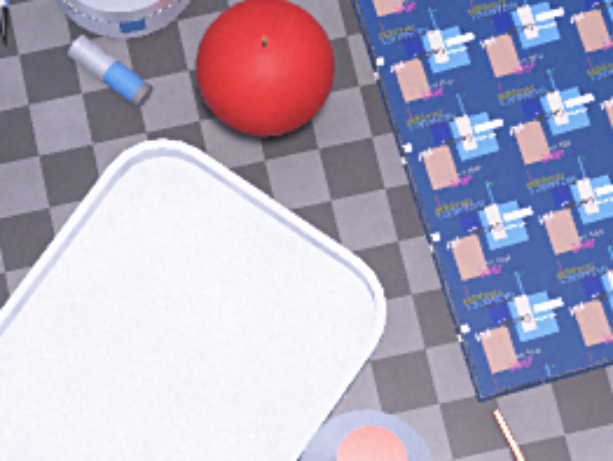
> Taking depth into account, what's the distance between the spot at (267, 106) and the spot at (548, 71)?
0.157 m
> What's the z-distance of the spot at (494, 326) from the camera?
1.035 m
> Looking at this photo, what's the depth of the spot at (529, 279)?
1.041 m
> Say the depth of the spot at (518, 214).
1.050 m
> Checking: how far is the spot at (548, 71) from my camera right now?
1.069 m
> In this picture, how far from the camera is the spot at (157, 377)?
1.048 m
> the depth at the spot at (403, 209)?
1.075 m
